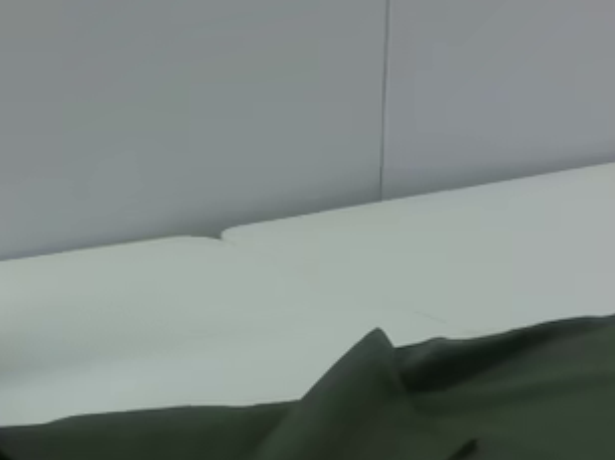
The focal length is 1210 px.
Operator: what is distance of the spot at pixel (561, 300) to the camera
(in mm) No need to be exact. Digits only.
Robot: 781
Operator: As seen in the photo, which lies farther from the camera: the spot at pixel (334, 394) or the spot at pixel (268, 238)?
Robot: spot at pixel (268, 238)
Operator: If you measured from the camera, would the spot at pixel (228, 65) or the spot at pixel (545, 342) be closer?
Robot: spot at pixel (545, 342)
